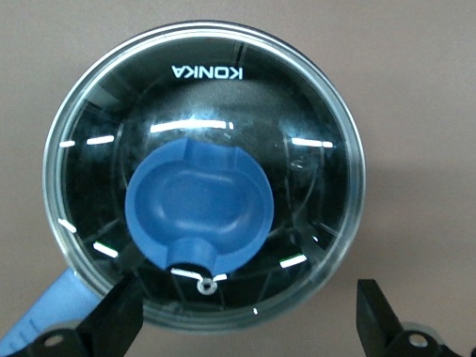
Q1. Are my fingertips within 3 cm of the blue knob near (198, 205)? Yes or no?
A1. No.

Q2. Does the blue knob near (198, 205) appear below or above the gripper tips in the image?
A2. Above.

